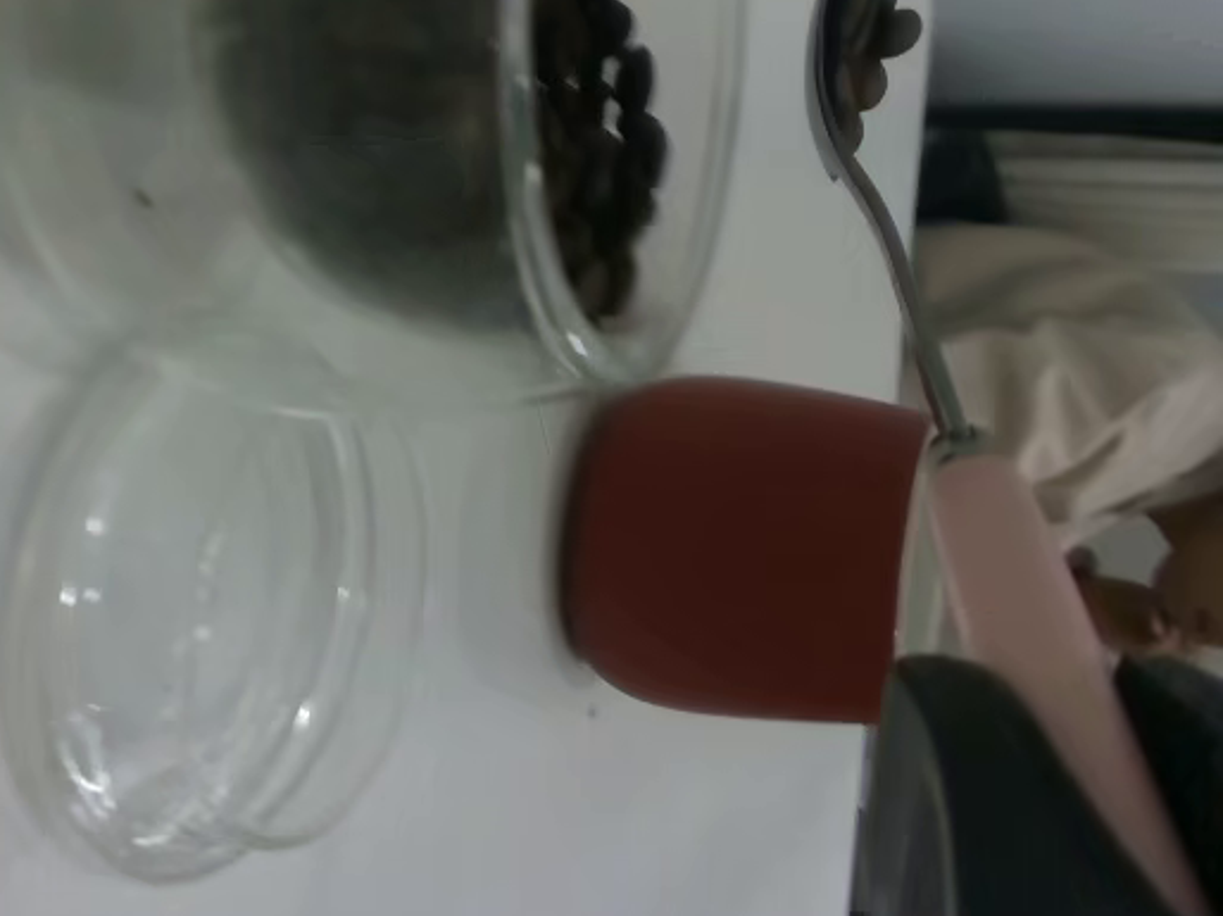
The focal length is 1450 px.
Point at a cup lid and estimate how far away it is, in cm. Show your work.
Pixel: (205, 641)
Edges: (134, 877), (293, 348)
Span in pixels = sqrt((293 - 134)^2 + (877 - 348)^2) = 552 px
Real span: about 9.3 cm
Distance from the camera = focal length * real span / span in pixels = 1450 * 9.3 / 552 = 24.4 cm
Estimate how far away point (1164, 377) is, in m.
0.899
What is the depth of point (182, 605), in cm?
24.2
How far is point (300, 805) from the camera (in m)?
0.285
